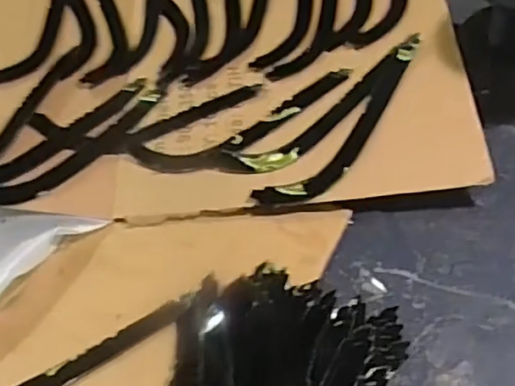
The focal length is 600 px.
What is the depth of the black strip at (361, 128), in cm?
50.8
